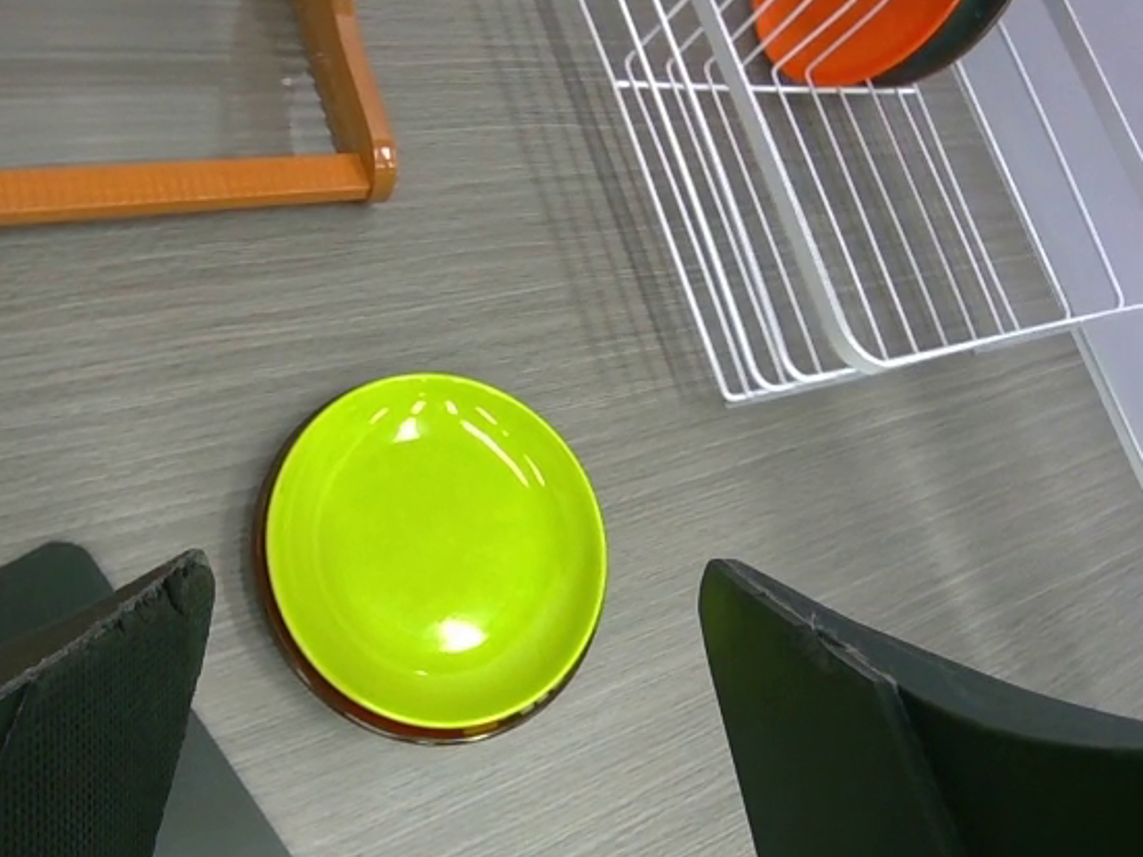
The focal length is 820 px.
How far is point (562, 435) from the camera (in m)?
0.41
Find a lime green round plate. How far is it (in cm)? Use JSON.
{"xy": [435, 553], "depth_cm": 35.4}
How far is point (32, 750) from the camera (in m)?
0.09
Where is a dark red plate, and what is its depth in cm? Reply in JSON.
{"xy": [421, 735], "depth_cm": 31.9}
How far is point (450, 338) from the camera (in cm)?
39.9
